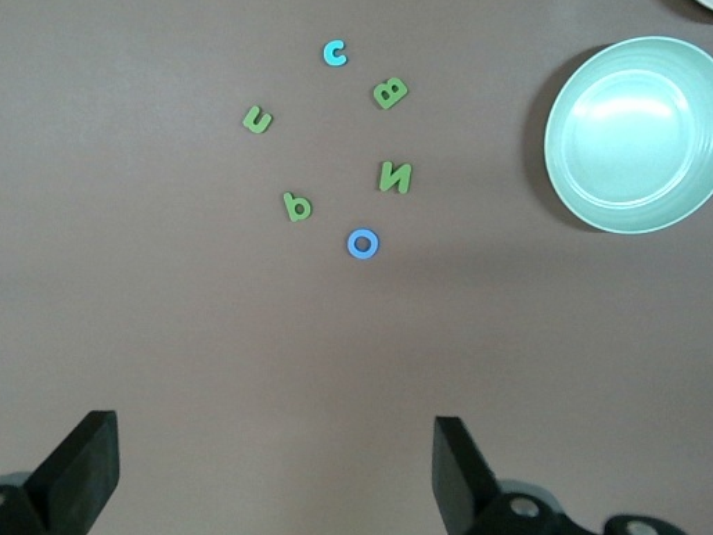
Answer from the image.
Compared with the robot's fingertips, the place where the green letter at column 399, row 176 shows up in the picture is higher.
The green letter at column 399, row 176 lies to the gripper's right.
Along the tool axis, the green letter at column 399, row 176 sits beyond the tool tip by 42.1 cm.
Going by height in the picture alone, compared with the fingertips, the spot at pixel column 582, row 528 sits lower.
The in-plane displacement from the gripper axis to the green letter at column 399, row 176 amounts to 10.5 cm right and 9.2 cm up.
